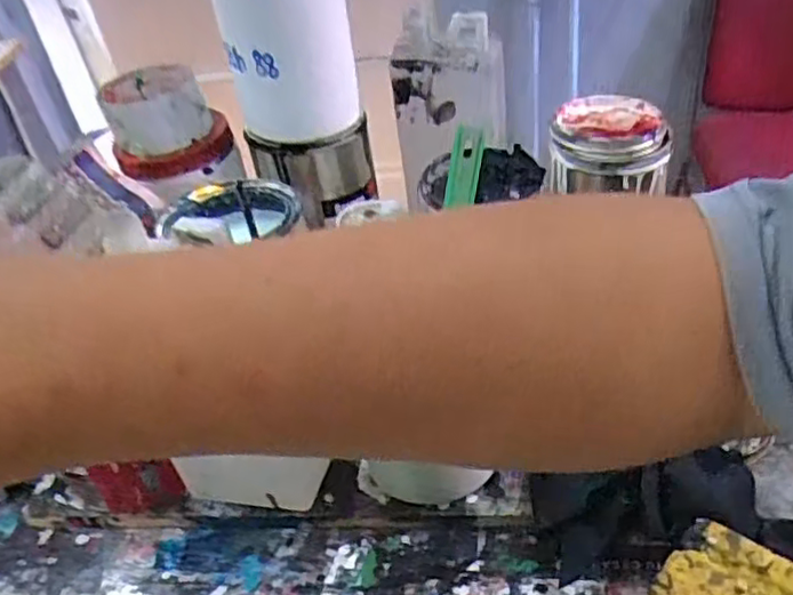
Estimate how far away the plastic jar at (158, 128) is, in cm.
64.5
